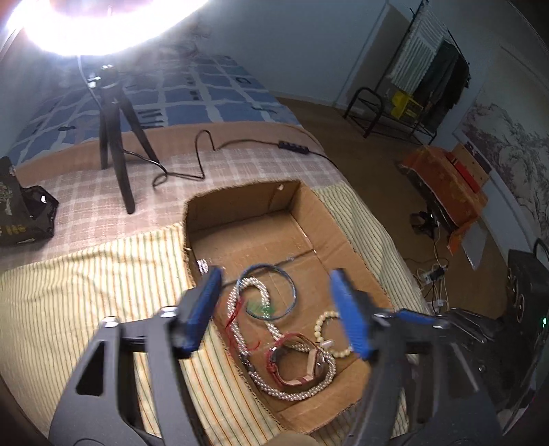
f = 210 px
Pixel (303, 357) — depth?
(A) 16.1 inches (B) 33.5 inches (C) 7.7 inches
Answer: C
Quick check: how far is pixel (184, 179) from pixel (369, 137)?
(A) 23.7 inches (B) 118.3 inches (C) 40.6 inches (D) 69.3 inches
Answer: D
How far is pixel (220, 143) from me, looking through this camera?
(A) 25.2 inches (B) 15.7 inches (C) 65.6 inches (D) 40.7 inches
Answer: B
Give me the depth of pixel (222, 111).
(A) 20.4 inches (B) 10.3 inches (C) 40.2 inches
Answer: A
I'd like to know the distance between pixel (424, 331) and pixel (303, 357).
(A) 11.4 inches (B) 7.2 inches
Answer: B
